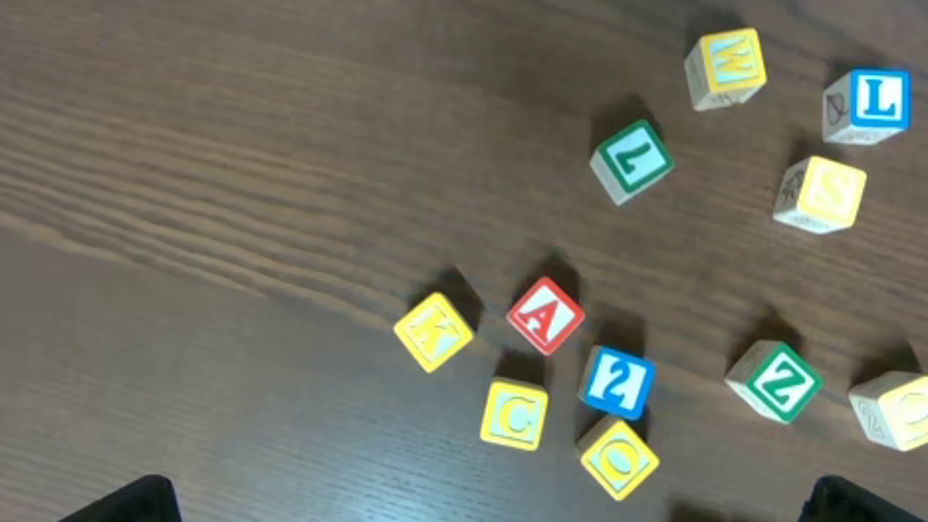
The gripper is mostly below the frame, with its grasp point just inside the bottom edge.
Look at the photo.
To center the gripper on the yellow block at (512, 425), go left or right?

Right

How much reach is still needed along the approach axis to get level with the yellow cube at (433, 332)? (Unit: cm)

21.2cm

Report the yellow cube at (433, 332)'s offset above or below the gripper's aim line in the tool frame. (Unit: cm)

Down 9.3cm

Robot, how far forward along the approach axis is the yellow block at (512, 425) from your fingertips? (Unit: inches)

7.4in

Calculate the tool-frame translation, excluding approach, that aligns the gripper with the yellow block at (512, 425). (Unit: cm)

Right 1.4cm / down 13.3cm

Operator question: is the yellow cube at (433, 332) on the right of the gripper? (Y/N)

N

